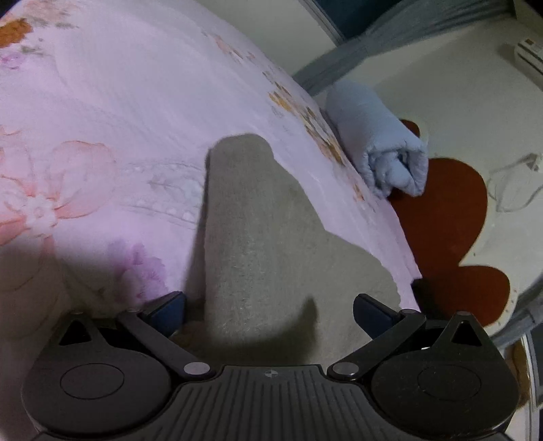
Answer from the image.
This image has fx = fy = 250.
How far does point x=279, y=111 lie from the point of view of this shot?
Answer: 48.7 cm
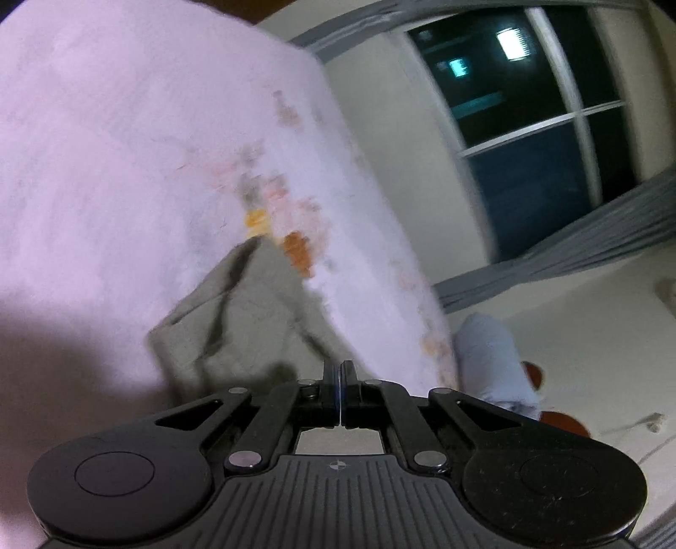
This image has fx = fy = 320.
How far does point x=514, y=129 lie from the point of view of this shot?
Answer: 146.6 cm
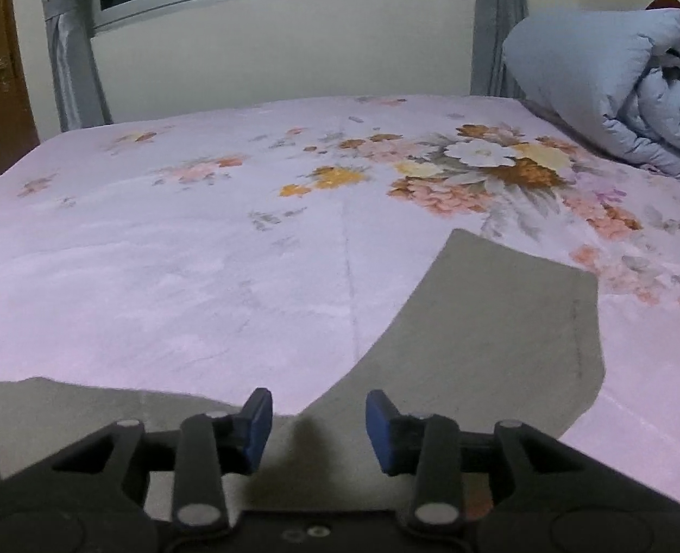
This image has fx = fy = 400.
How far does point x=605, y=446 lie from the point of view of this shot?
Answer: 18.3 cm
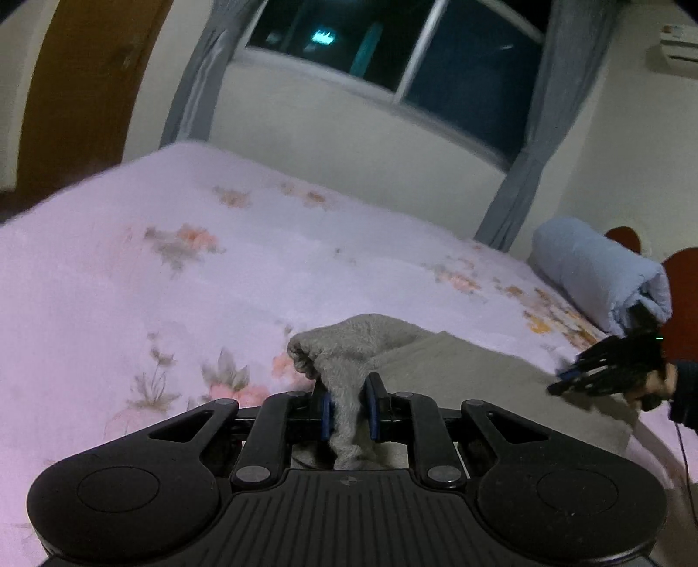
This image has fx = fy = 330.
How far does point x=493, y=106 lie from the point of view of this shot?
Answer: 144.7 cm
